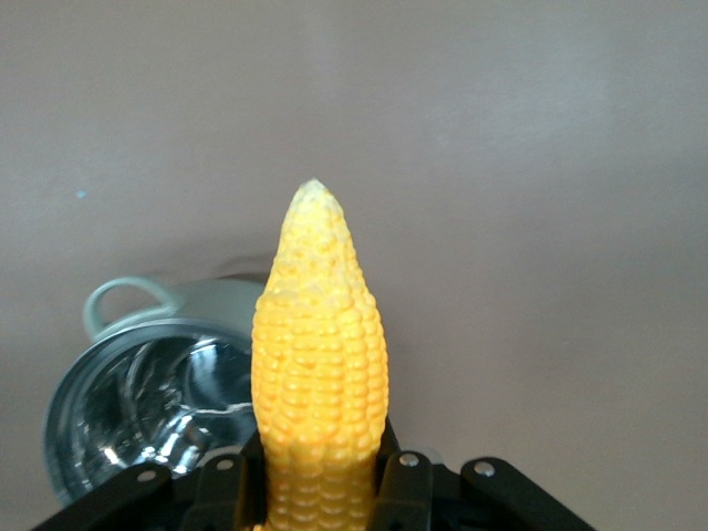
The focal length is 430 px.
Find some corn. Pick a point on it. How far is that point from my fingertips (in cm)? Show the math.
Where the fingertips would meet: at (328, 423), depth ≈ 16.4 cm
Corn: at (321, 358), depth ≈ 11.5 cm
Forward = object depth - fingertip depth = 11.5 - 16.4 = -4.9 cm
Right of the fingertips ≈ 0.1 cm
Down from the fingertips ≈ -3.5 cm
Total distance = sqrt(forward^2 + right^2 + down^2) = sqrt((-4.9)^2 + 0.1^2 + (-3.5)^2) = 6.0 cm
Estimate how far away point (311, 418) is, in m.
0.12
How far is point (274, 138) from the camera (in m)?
0.41
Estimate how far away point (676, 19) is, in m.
0.38
